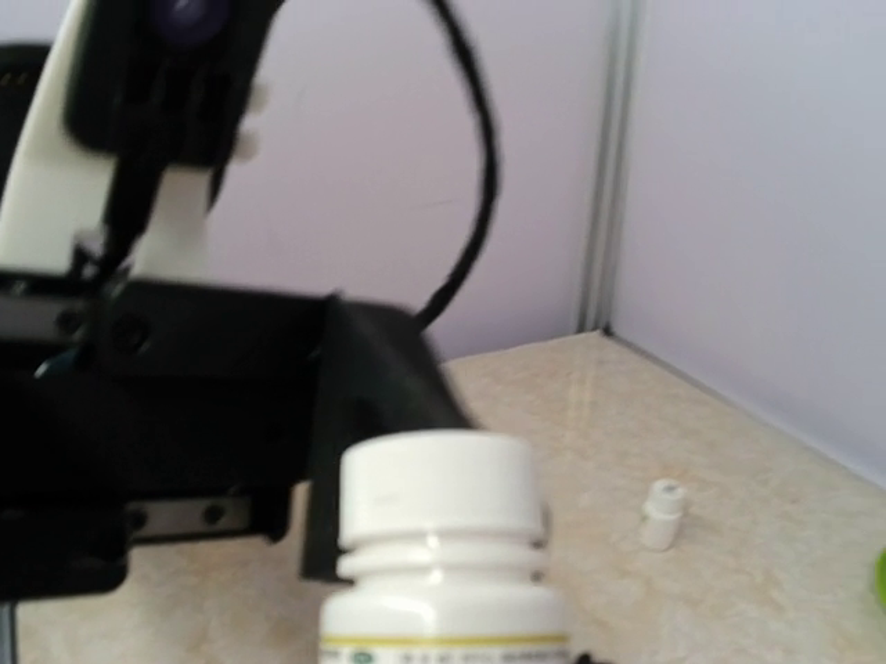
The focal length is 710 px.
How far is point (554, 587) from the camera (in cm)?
48.2
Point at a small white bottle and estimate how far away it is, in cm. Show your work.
Pixel: (666, 504)
Endpoints: (651, 548), (672, 480)
Size in pixels = √((672 - 651)² + (548 - 480)²) = 71 px
Real size ≈ 5.5 cm
Distance = focal length × real size / size in pixels = 710 × 5.5 / 71 = 55.0 cm
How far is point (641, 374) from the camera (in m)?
0.814
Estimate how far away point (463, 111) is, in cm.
77.5
